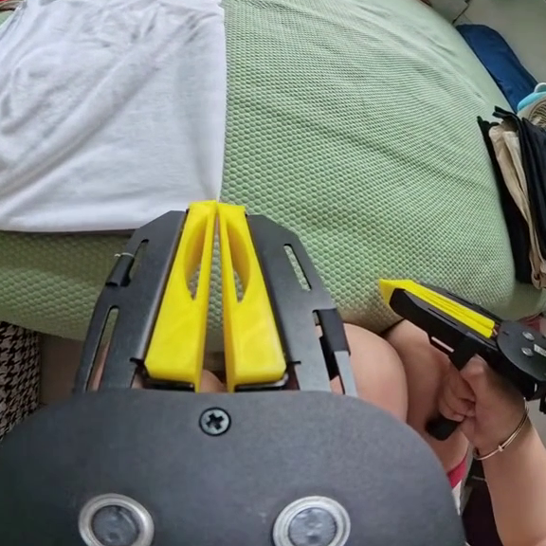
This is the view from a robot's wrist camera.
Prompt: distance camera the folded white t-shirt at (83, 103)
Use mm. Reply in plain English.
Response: Depth: 158 mm.

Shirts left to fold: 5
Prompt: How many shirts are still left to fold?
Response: There are 5 shirts left to fold.

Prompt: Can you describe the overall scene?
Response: A green textured surface that looks like a bed fills much of the view, with a white cloth lying flat on it at the left. A person at the right holds a second black and yellow gripper, and some dark and beige fabric items hang or lie near the right edge.

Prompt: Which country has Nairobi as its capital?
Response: Kenya

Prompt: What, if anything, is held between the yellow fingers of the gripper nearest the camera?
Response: Nothing that can be seen

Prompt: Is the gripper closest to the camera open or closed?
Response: It is closed or very nearly closed, with its finger tips almost together.

